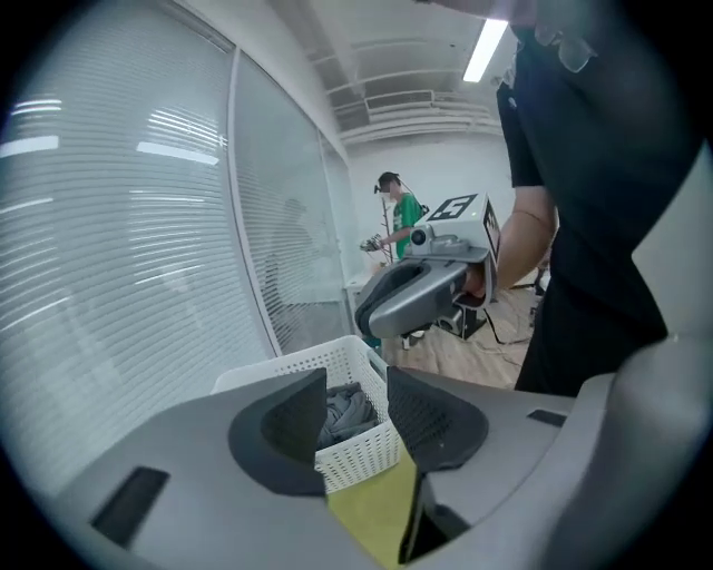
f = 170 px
Next, the distance between the spot at (326,200) and the spot at (373,196). I need it in centimeters.

Roughly 130.9 centimetres.

Which one's further back, the spot at (211,206) or the spot at (432,288)?

The more distant is the spot at (211,206).

How far is the spot at (326,200) beyond the spot at (428,307) as seen from the camera, in centimeters?

By about 128.6 centimetres.

For this photo, is the spot at (438,254) or the spot at (373,196) closer to the camera?

The spot at (438,254) is closer.

If I'm looking through this camera, how far away is the spot at (500,196), in centimeters?

211.6 centimetres, roughly.

How much distance lies between the spot at (211,206) and the spot at (438,254), point to point, in centimeters?

Roughly 67.3 centimetres.

Checking: how far is the spot at (432,288) from the spot at (428,307), in centimeters?

Close to 1.5 centimetres.

